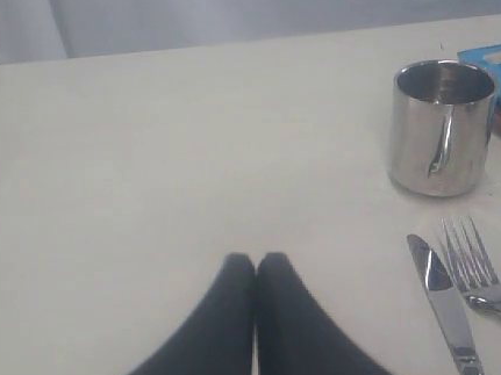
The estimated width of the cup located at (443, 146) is six centimetres.
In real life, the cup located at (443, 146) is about ten centimetres long.
